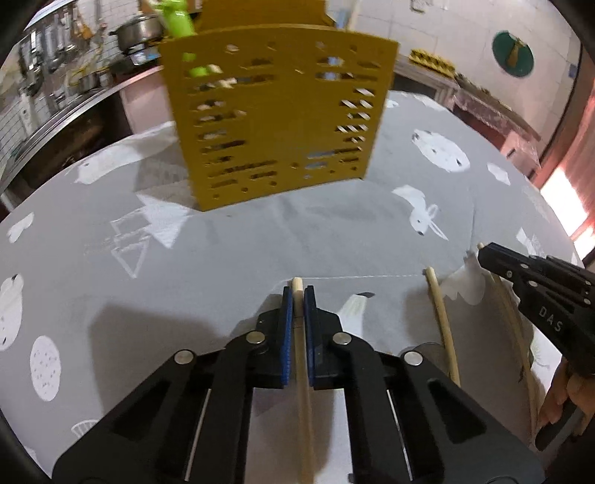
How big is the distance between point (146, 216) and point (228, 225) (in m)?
0.075

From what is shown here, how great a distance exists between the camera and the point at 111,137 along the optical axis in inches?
30.10

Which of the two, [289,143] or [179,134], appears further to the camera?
[289,143]

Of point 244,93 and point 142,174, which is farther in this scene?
point 142,174

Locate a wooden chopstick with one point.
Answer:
(303, 376)

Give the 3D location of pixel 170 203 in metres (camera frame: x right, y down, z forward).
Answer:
(-0.105, -0.028, 0.169)

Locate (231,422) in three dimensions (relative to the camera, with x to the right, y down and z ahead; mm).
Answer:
(-16, 44, 40)

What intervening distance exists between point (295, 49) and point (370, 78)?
0.059 m

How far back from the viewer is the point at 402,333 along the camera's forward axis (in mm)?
123

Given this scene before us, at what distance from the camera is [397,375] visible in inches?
2.42

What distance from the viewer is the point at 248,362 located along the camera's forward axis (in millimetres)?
66

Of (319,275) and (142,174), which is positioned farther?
(142,174)

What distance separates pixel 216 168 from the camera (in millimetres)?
145

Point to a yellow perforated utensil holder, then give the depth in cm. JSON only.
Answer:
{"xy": [277, 115], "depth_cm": 13.0}

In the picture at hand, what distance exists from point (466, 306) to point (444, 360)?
4.8 cm

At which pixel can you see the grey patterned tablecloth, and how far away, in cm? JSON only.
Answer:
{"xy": [230, 238], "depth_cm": 15.5}

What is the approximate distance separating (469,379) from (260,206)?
8.04 inches

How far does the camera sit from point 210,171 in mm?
145

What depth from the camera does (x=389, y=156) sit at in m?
0.228

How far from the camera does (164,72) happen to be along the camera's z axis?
0.080 metres
